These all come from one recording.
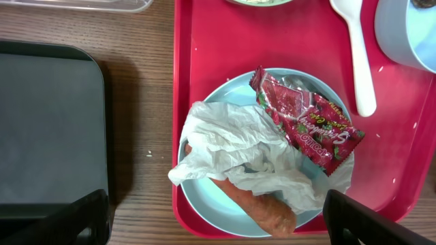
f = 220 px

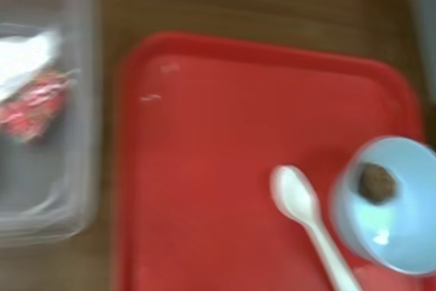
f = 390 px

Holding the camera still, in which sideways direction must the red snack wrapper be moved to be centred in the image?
Right.
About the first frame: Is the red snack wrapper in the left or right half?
Right.
